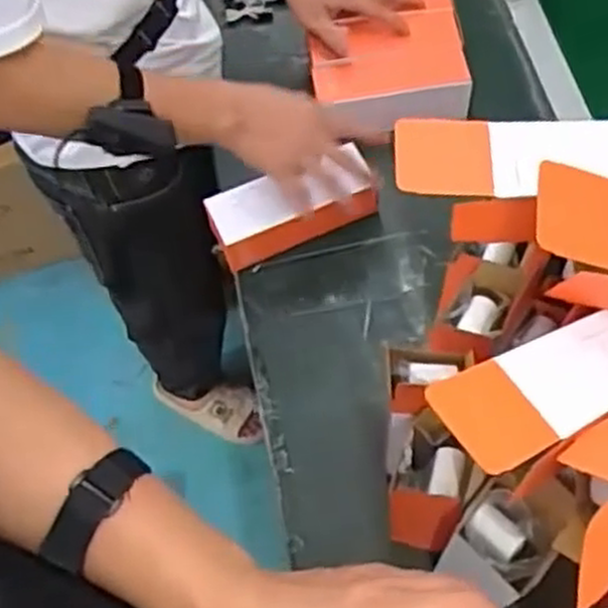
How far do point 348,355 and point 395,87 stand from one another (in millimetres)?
324

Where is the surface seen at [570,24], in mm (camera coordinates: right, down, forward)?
(440, -462, 1302)

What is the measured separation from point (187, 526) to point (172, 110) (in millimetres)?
415

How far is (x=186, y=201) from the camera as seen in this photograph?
0.936 meters

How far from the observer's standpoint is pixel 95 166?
88.3 cm

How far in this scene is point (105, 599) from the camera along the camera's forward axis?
418 mm

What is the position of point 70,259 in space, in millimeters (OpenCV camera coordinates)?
(-493, -95, 1747)

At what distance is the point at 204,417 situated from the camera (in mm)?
1555

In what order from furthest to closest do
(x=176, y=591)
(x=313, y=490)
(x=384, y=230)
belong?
(x=384, y=230)
(x=313, y=490)
(x=176, y=591)

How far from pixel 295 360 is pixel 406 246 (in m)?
0.176

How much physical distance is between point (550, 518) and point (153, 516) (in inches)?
10.33

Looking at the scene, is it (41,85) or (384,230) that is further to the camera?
(384,230)

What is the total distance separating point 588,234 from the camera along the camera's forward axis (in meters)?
0.492

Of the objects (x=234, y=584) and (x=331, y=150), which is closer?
(x=234, y=584)

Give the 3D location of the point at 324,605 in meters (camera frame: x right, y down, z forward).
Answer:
(0.011, 0.154, 0.407)

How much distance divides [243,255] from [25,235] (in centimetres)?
96.0

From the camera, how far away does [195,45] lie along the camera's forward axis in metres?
0.898

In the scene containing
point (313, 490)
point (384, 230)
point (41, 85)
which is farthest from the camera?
point (384, 230)

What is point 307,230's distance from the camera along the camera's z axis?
852 millimetres

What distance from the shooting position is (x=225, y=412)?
1.550 metres

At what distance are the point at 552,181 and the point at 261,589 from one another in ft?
0.963

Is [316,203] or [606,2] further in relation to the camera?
[606,2]

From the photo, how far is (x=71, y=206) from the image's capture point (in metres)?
0.950
